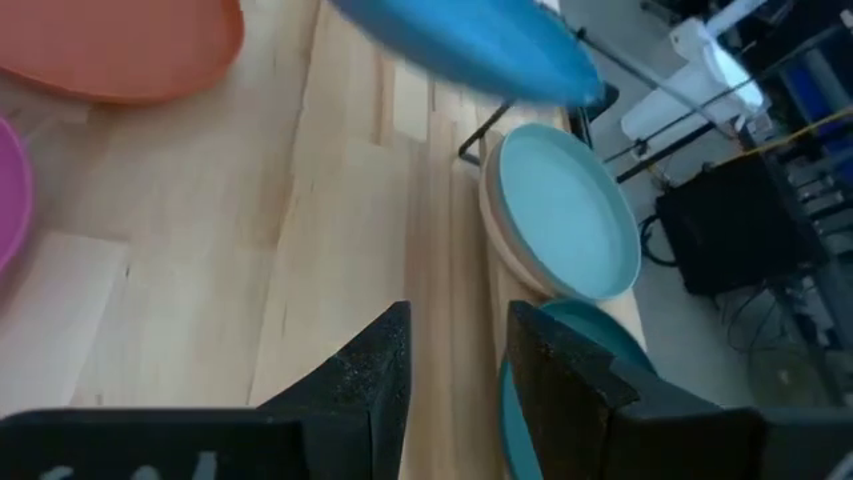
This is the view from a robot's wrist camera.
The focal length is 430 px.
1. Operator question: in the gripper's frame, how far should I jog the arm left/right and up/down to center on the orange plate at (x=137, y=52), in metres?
0.234 m left and 0.078 m up
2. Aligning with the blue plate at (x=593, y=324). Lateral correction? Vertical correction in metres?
0.161 m right and 0.174 m down
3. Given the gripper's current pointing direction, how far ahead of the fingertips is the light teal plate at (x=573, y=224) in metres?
0.344 m
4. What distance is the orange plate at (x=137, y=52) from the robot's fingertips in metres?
0.364 m
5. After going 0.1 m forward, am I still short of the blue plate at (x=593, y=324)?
yes
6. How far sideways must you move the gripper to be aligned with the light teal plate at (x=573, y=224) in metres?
0.149 m right
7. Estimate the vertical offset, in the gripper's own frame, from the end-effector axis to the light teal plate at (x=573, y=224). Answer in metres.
0.088 m down
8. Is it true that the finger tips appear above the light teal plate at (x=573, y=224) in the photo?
no
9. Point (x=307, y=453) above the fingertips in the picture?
no
